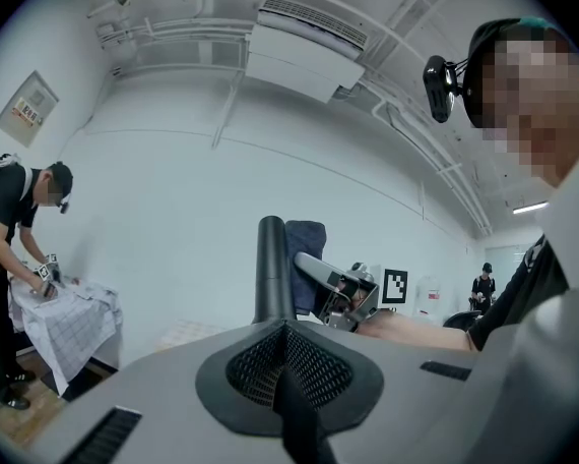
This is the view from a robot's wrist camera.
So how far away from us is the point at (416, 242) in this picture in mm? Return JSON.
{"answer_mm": 1648}
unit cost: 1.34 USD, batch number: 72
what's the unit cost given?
1.34 USD
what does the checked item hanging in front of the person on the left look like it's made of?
fabric
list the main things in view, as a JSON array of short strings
["person at left wearing a head-mounted camera", "person close up at right", "person in the background", "checked cloth", "dark cloth", "black upright cylinder", "metal gripper device", "black and white square marker", "white wall", "ceiling pipes", "air conditioning unit"]
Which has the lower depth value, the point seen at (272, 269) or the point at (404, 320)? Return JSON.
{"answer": "point seen at (272, 269)"}
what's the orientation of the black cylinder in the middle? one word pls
upright
